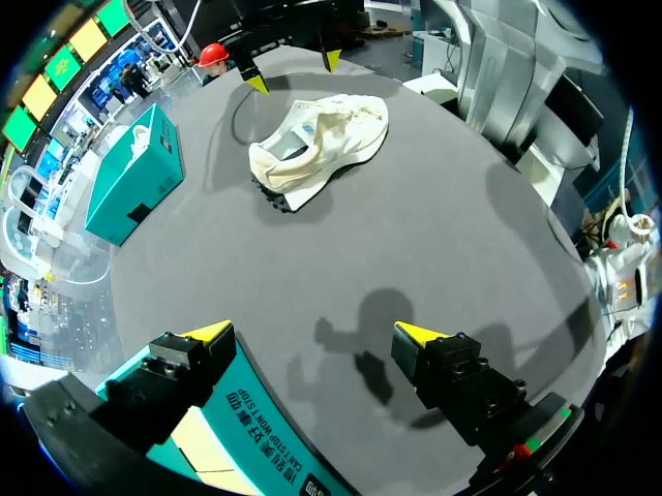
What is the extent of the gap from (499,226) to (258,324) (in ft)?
1.360

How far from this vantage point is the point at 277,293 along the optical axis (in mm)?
307

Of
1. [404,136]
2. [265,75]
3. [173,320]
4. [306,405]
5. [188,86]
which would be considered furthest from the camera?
[188,86]

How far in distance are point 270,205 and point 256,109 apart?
343 mm

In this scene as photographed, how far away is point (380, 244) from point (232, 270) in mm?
234

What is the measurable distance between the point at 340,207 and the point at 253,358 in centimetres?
26.5

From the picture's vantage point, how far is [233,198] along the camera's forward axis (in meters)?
0.385

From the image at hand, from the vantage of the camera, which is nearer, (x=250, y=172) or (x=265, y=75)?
(x=250, y=172)

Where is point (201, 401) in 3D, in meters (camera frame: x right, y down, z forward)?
(-0.046, 0.058, 0.058)

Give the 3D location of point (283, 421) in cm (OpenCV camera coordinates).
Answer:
(-5.5, 24.2, 23.0)

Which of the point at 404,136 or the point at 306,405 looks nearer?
the point at 306,405

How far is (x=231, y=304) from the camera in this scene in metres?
0.314

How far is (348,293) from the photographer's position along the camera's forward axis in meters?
0.291

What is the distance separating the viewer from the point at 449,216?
30.0 centimetres

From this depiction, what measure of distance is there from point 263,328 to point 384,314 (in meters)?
0.171

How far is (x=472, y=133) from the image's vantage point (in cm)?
34.8

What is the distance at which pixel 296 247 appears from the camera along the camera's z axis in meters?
0.327

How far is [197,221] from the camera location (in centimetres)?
38.5

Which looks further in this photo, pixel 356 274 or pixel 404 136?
pixel 404 136

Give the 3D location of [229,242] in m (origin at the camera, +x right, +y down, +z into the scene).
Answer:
(-0.163, -0.009, 0.353)

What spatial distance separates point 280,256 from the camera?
326 mm

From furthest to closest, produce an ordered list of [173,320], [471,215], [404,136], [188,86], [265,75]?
1. [188,86]
2. [265,75]
3. [404,136]
4. [173,320]
5. [471,215]

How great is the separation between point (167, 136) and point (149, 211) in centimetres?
22.5
